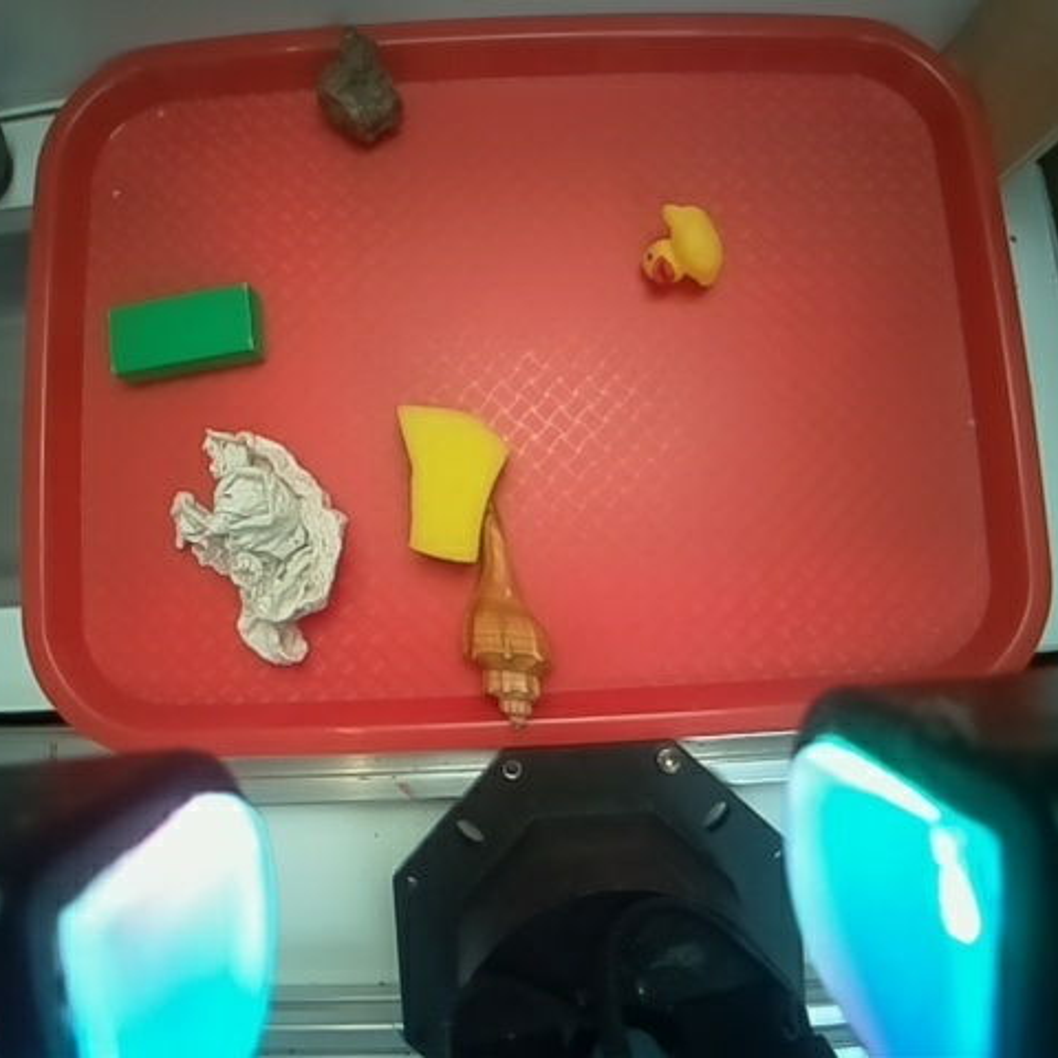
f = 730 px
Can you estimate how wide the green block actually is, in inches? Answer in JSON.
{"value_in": 1.3}
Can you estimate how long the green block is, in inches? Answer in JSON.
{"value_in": 2.6}
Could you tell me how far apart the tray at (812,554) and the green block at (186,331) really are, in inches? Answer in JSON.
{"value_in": 11.1}
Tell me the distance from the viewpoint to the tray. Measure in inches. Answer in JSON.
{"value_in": 12.2}
